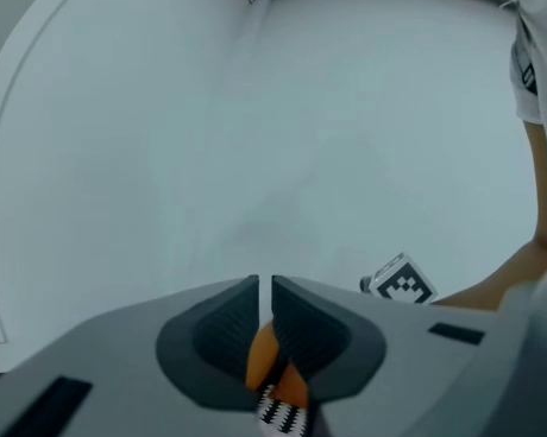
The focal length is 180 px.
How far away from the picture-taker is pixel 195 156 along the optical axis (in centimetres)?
88.7

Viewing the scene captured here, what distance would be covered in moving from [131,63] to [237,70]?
623mm

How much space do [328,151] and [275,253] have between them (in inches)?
20.21

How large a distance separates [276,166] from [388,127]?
1.717ft

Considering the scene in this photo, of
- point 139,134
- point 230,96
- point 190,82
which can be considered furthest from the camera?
point 230,96

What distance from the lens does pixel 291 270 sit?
80.5 centimetres

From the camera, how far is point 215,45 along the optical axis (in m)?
0.71

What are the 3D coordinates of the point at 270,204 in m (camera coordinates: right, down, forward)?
(-0.013, -0.062, 0.827)

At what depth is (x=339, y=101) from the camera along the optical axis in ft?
2.25

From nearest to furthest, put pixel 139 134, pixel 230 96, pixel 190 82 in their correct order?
pixel 139 134, pixel 190 82, pixel 230 96

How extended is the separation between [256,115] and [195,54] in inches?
19.00

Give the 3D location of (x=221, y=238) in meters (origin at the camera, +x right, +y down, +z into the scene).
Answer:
(-0.267, 0.106, 0.920)

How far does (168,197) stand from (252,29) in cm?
121.9

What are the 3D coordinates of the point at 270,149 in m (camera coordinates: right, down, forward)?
(-0.012, -0.332, 0.813)

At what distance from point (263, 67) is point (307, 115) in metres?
0.45

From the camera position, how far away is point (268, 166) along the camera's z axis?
0.82m

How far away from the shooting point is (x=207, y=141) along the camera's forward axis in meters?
0.92

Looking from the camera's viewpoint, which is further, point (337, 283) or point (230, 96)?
point (230, 96)

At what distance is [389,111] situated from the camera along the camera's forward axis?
0.61 metres

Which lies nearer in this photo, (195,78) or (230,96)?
(195,78)

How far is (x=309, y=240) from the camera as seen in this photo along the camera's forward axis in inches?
30.45

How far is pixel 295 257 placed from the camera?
79.8cm
